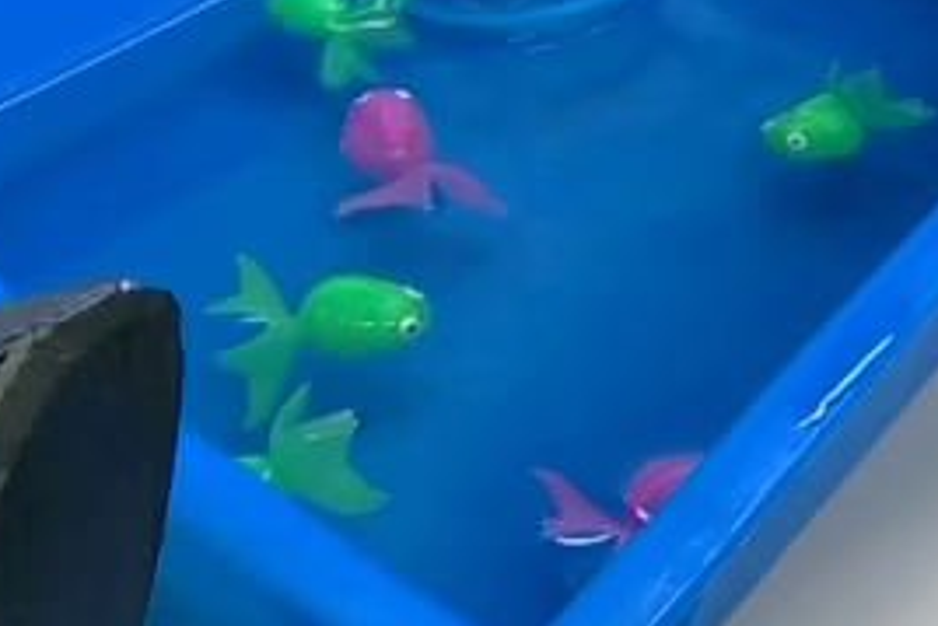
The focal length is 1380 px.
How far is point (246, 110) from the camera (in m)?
0.288
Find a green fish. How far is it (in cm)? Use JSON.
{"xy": [348, 316], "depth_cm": 23.9}
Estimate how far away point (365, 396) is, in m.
0.239
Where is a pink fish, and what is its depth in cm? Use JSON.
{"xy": [390, 141], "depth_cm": 27.2}
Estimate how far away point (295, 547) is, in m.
0.144
